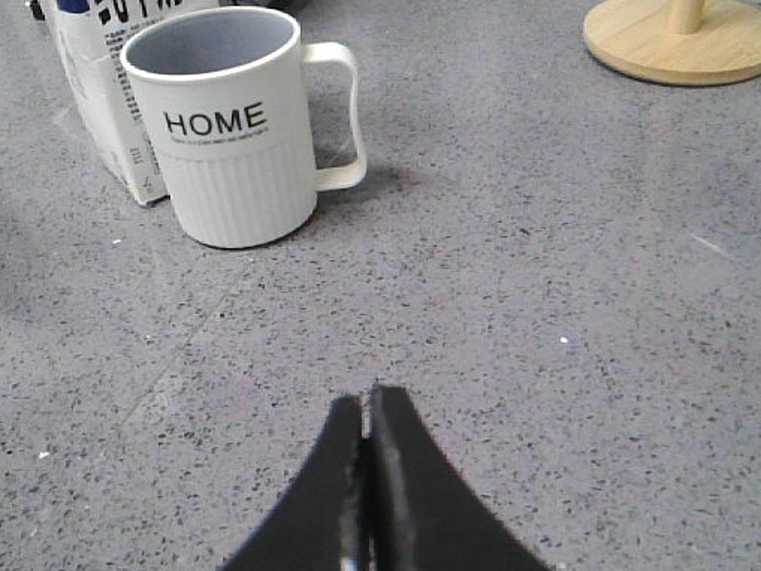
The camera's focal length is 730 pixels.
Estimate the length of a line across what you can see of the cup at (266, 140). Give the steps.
Physical size ≈ 11.1 cm
Opposite edges: (219, 10), (297, 226)
Size in pixels = √((297 − 219)² + (226 − 10)²) = 230 px
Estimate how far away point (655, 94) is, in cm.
44.7
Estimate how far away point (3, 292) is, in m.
0.356
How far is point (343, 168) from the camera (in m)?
0.385
